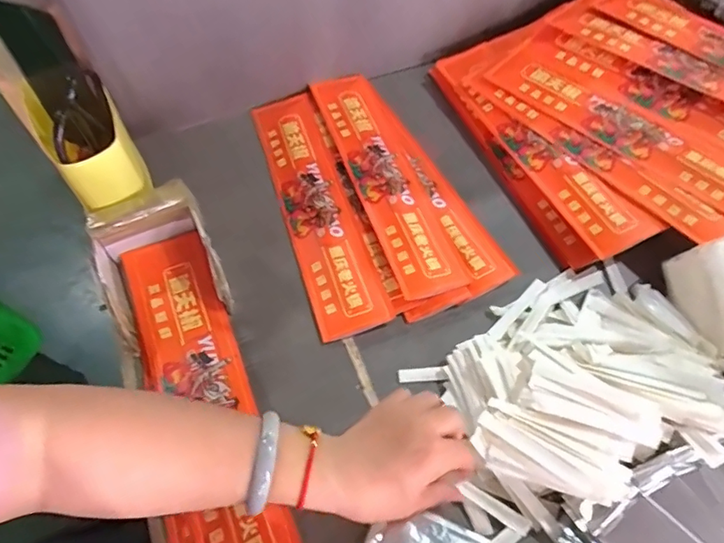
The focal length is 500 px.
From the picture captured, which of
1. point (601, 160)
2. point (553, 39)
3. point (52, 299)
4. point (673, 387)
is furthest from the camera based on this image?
point (52, 299)

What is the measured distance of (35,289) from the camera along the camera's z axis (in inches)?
49.72

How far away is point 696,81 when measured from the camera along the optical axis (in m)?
0.551

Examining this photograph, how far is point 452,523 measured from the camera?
15.87 inches

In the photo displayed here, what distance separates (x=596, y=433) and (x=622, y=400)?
0.033 m

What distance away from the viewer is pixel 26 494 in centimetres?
28.0

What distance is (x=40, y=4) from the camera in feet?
1.359

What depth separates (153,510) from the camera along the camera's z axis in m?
0.330

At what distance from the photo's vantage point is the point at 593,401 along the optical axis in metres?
0.392

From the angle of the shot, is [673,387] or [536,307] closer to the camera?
[673,387]

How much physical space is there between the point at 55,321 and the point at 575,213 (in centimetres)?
129.3

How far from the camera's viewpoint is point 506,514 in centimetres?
40.3

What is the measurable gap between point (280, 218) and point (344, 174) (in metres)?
0.091

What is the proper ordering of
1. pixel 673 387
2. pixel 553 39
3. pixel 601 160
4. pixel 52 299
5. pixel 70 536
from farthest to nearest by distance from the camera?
pixel 52 299
pixel 553 39
pixel 601 160
pixel 70 536
pixel 673 387

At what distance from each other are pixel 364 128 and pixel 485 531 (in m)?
0.445

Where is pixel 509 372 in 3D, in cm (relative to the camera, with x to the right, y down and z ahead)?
(12.8, 8.8, 43.2)

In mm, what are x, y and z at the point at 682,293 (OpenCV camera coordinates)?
(292, 20, 452)

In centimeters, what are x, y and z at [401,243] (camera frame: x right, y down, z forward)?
(4.1, -2.9, 51.6)

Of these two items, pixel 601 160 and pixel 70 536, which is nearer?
pixel 70 536

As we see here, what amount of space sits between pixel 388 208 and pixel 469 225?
0.092 meters

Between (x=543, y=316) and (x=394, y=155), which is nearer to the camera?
(x=543, y=316)

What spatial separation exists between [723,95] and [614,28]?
0.485 ft

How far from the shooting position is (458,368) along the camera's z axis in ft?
1.500
